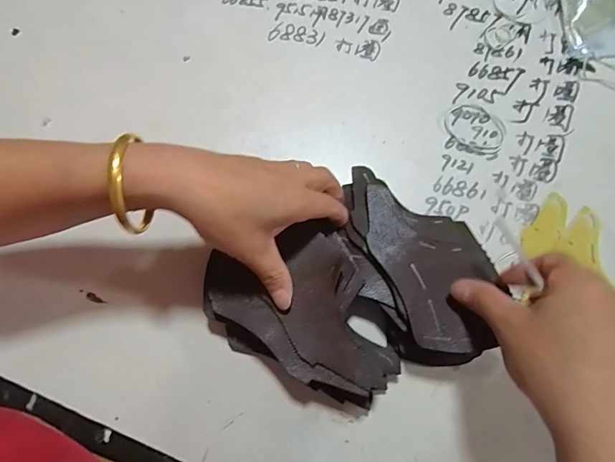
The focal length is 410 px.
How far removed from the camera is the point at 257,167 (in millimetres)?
279

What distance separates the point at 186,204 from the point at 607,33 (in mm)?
472

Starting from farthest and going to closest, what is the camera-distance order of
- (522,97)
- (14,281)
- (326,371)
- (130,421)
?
(522,97)
(14,281)
(130,421)
(326,371)

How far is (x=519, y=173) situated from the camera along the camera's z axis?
0.390 meters

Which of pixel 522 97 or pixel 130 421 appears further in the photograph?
pixel 522 97

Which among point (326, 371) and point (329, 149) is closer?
point (326, 371)

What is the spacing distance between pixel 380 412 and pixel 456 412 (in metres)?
0.061

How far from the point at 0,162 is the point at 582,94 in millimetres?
503

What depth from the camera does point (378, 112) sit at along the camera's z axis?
0.410 m

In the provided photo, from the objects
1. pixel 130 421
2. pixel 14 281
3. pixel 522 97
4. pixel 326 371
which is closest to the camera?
pixel 326 371

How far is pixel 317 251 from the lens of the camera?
1.028ft

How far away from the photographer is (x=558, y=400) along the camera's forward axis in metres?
0.203

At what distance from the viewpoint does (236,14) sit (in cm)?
45.0

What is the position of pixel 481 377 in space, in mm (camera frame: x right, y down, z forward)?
(143, 120, 334)

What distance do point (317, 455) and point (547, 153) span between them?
347 mm

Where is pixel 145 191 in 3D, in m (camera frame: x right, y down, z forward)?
(-0.095, -0.023, 0.239)

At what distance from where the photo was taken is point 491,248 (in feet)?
1.199

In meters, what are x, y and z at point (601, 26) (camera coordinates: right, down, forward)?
(0.312, -0.217, 0.430)

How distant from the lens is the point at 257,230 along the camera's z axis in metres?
0.269

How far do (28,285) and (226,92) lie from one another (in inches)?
10.33

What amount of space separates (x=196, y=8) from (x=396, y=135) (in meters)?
0.269

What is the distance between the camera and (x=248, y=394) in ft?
1.101

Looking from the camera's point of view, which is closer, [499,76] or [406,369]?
[406,369]
